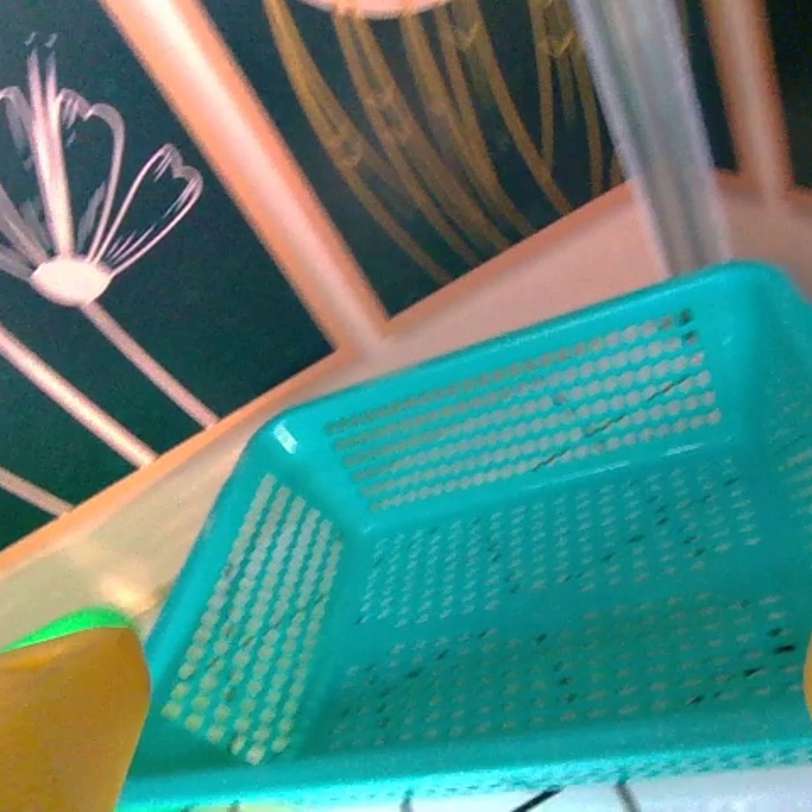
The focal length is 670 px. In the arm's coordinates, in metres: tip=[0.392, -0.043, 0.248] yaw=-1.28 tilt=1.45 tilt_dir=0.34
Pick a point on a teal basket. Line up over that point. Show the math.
Teal basket: at (594, 559)
Going straight down, the gripper lands: below the image
Gap right in the image ≈ -0.020 m
Gap up in the image ≈ 0.217 m
Image right, in the arm's axes = (cos(yaw), sin(yaw)) = (cos(-1.28), sin(-1.28)) = (0.287, -0.958)
Image up, in the arm's axes = (-sin(yaw), cos(yaw)) = (0.958, 0.287)
Move = gap right × image right + gap up × image up = -0.020 × (0.287, -0.958) + 0.217 × (0.958, 0.287) = (0.202, 0.081) m
Target = tip + move = (0.392, -0.043) + (0.202, 0.081) = (0.594, 0.038) m
Distance to move = √(0.202² + 0.081²) = 0.218 m
Lined up to begin with (within 0.02 m)? 0.218 ≥ 0.02, so no
